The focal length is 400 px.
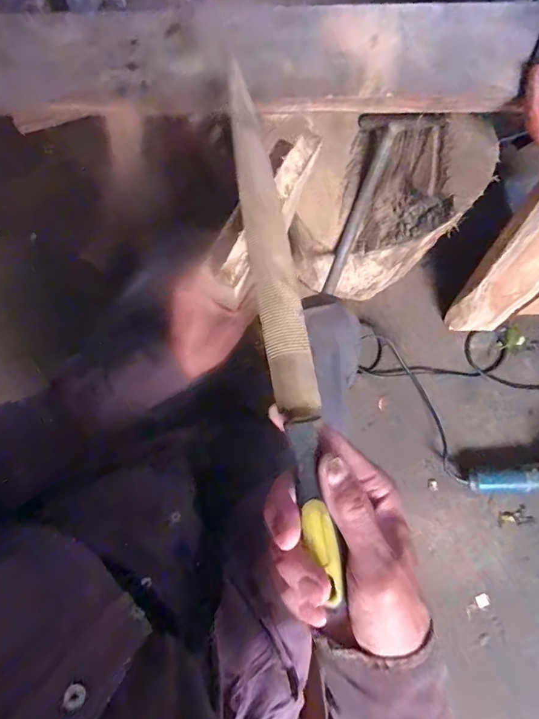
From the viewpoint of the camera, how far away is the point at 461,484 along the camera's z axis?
93.1 cm

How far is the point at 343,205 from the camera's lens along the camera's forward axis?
2.195ft

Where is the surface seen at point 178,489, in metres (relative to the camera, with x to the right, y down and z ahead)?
(-0.096, 0.125, 0.432)

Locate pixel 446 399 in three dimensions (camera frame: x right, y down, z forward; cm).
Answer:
(40.6, 7.5, 96.8)

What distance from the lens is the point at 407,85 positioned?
1.562ft

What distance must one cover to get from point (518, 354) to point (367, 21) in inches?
31.96

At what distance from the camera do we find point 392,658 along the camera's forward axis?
24.6 cm

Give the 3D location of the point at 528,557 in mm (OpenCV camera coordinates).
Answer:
(578, 424, 1003)

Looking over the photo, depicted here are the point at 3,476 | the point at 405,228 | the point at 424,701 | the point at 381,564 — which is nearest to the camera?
the point at 381,564

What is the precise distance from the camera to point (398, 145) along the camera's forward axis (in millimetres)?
633

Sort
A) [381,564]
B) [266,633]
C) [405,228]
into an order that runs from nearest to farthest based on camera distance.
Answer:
[381,564]
[266,633]
[405,228]

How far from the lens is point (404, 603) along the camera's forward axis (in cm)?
24.0

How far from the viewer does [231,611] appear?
419mm

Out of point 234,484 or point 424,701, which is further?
point 234,484

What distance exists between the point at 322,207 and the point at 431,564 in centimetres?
80.5

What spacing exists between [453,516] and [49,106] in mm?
1121

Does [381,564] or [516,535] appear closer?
[381,564]

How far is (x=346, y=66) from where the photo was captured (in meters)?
0.47

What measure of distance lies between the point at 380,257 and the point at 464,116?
0.24 metres

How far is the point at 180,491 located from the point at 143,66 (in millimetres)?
532

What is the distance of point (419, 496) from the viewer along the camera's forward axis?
0.95m

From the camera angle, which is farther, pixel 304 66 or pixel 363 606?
pixel 304 66

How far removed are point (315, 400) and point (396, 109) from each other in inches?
17.87
